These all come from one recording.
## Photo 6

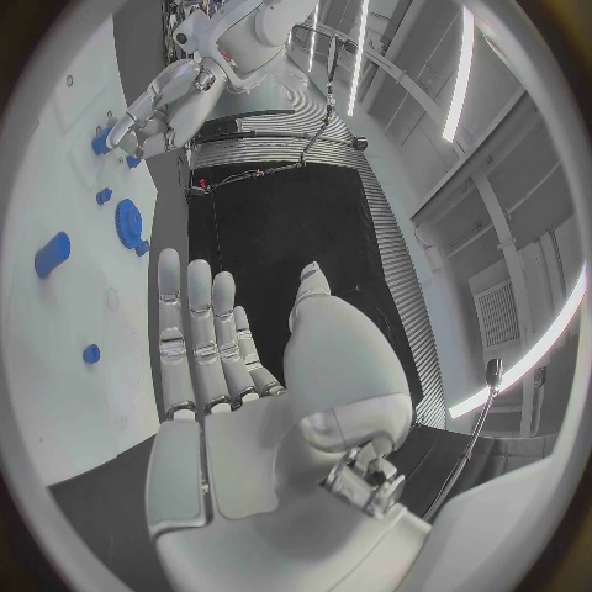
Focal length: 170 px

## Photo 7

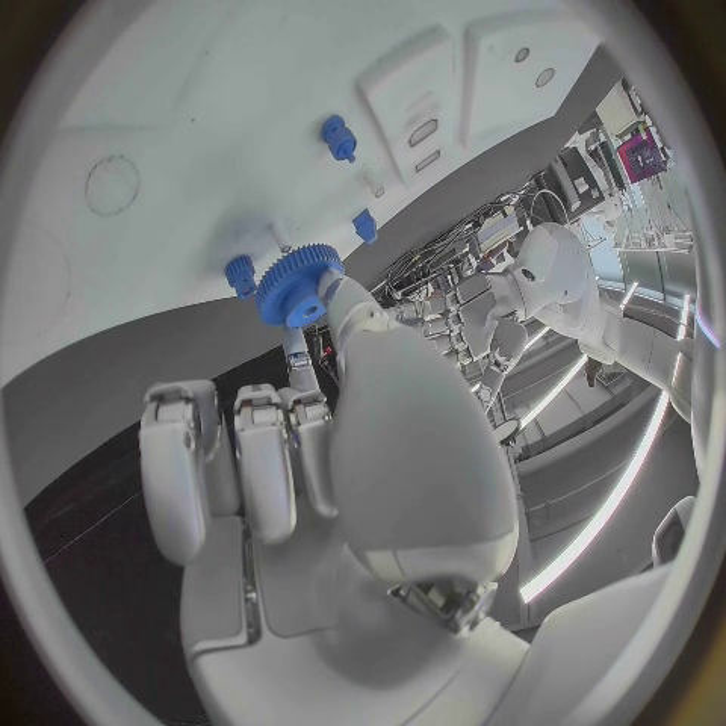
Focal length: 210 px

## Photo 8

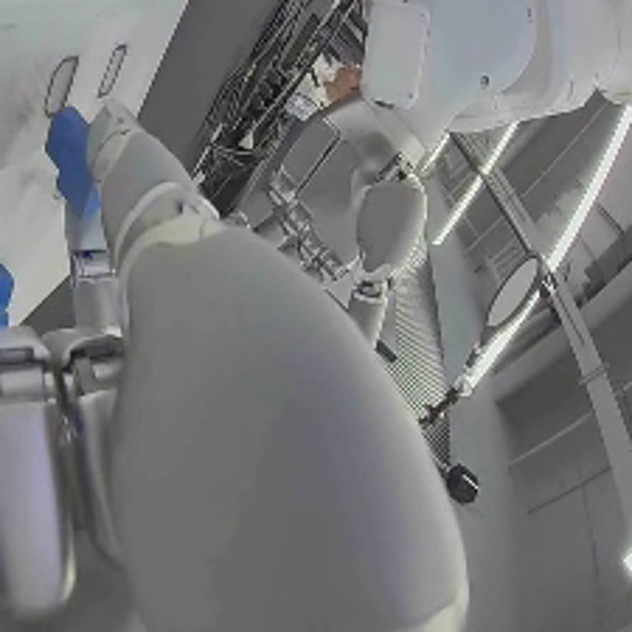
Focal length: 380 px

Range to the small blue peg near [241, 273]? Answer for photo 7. 0.125 m
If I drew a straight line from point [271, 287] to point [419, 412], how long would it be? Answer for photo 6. 1.486 m
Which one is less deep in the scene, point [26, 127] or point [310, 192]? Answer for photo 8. point [26, 127]
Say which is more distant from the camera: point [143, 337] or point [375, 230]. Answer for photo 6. point [375, 230]
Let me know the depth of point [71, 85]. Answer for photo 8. 0.118 m
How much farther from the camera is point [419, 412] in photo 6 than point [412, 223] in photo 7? 0.755 m
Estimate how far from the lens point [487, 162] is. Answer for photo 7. 0.198 m
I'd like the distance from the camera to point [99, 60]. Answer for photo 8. 0.128 m
